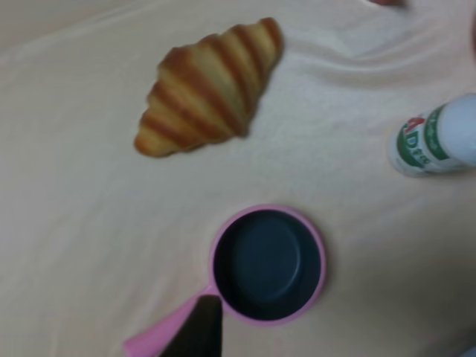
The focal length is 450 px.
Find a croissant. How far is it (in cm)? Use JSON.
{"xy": [204, 96], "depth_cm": 32.8}
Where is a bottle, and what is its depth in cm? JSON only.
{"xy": [435, 143], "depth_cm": 31.7}
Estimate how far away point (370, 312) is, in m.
0.378
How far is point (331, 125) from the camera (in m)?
0.388
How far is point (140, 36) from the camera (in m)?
0.377
